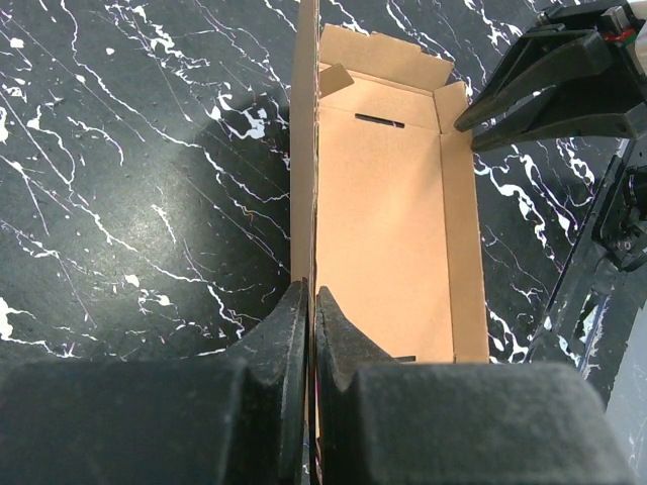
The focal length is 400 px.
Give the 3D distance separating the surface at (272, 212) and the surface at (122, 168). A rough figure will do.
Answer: 10 centimetres
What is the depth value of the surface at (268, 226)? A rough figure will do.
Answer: 28 centimetres
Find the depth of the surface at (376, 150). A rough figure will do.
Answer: 32 centimetres
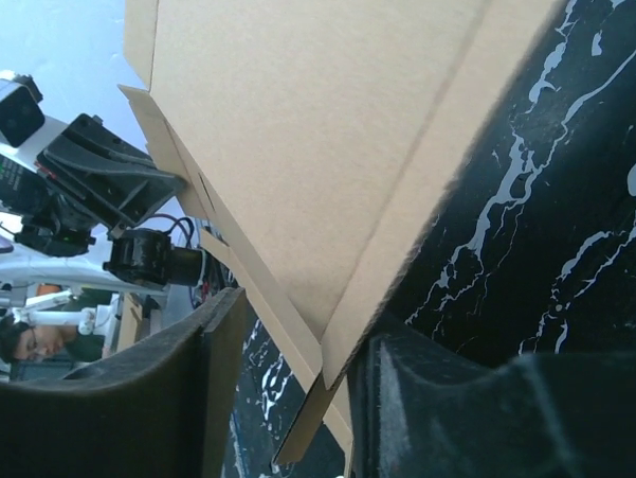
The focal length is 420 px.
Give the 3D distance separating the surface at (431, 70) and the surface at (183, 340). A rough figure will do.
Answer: 8 centimetres
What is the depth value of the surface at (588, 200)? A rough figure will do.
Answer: 18 centimetres
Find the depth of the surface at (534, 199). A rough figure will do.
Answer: 20 centimetres
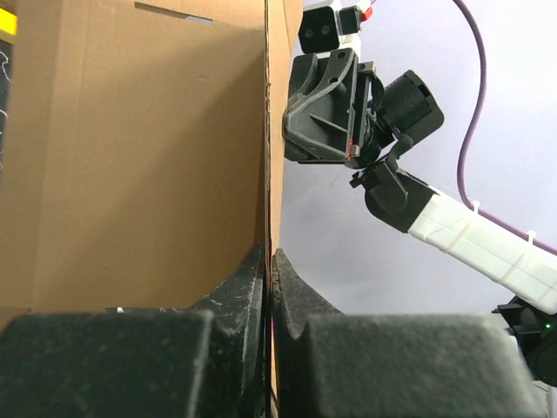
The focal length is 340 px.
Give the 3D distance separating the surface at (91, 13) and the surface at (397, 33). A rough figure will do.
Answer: 57 centimetres
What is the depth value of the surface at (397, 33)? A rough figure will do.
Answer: 60 centimetres
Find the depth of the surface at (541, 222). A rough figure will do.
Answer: 61 centimetres
